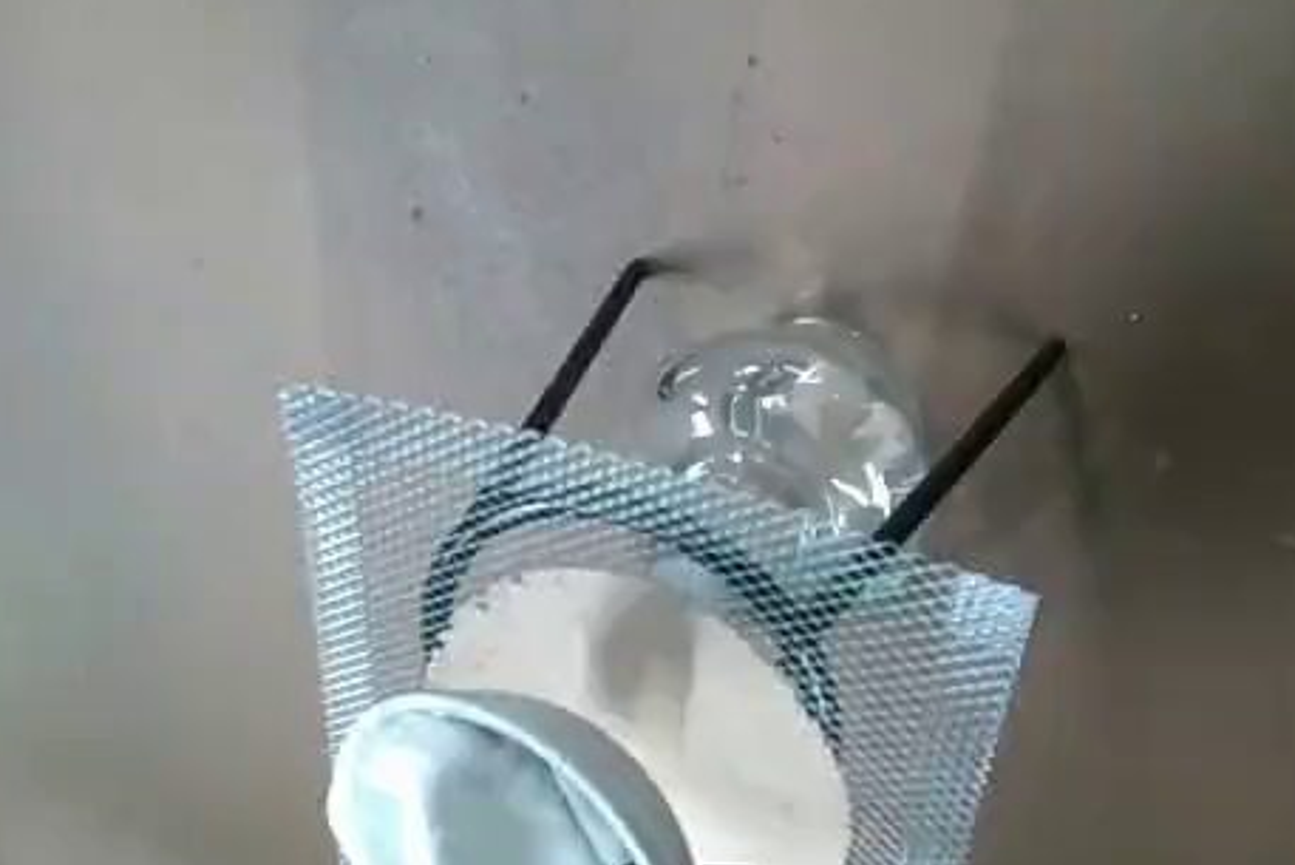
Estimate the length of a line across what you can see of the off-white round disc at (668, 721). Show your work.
True size ≈ 7.4 cm
Edges: (490, 588), (844, 853)
Size in the image = sqrt((844 - 490)^2 + (853 - 588)^2) = 442 px
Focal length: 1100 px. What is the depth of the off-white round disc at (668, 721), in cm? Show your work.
Depth = focal length * true size / size in the image = 1100 * 7.4 / 442 = 18.4 cm
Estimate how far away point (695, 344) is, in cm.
29.8
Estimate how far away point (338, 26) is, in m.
0.289
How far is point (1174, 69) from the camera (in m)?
0.229
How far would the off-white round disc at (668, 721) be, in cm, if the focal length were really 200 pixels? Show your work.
Depth = focal length * true size / size in the image = 200 * 7.4 / 442 = 3.3 cm
